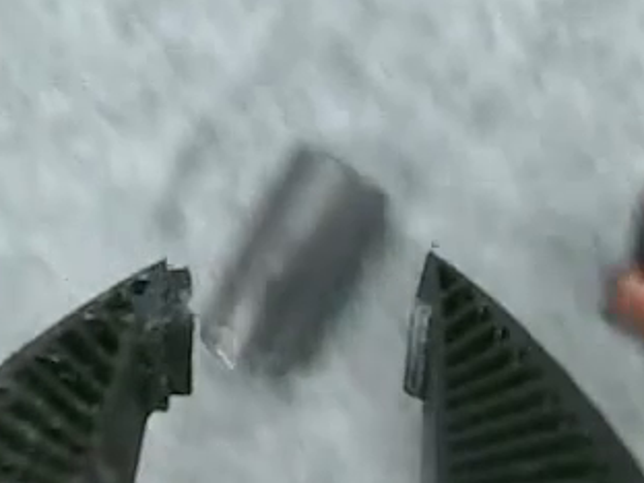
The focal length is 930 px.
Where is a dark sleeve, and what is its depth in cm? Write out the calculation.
Location: (308, 226)
Endpoints: (230, 365), (356, 171)
Size in pixels = √((356 − 230)² + (365 − 171)²) = 231 px
Physical size ≈ 3.8 cm
Distance = focal length × physical size / size in pixels = 930 × 3.8 / 231 = 15.3 cm
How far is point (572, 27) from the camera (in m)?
0.15
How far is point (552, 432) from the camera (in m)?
0.10
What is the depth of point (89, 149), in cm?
15.3
